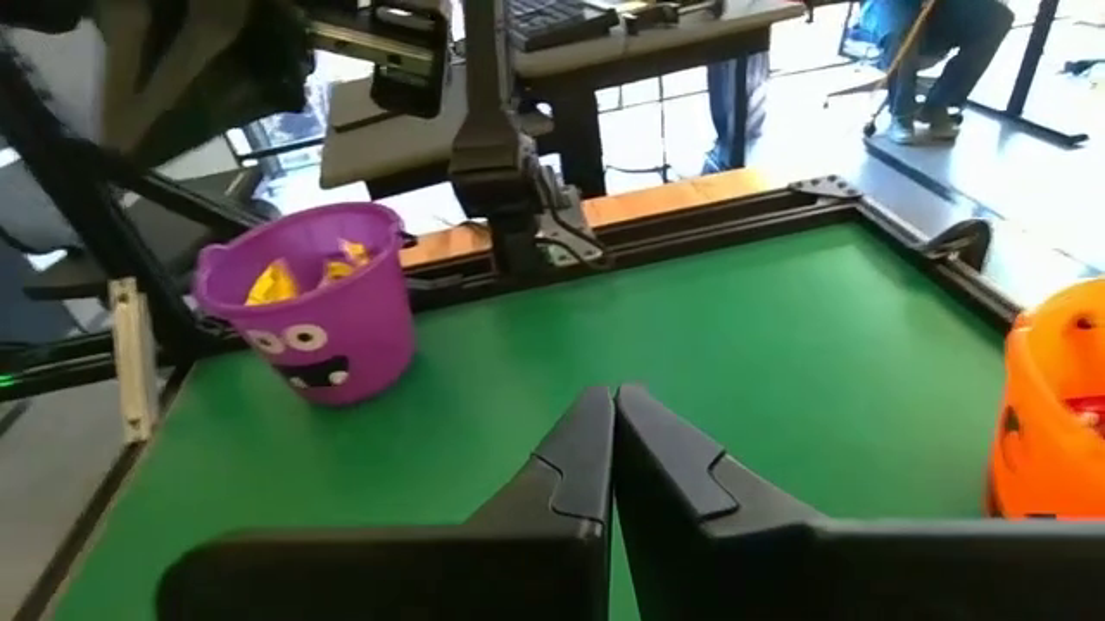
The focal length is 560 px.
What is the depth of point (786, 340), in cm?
47.5
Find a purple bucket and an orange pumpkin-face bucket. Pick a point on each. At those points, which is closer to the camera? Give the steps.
Purple bucket: pixel (332, 337), depth ≈ 42.1 cm
Orange pumpkin-face bucket: pixel (1048, 439), depth ≈ 23.0 cm
Compare the depths: 23.0 < 42.1
Closer to the camera: orange pumpkin-face bucket
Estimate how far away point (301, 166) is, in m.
3.25
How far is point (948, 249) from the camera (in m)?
0.51
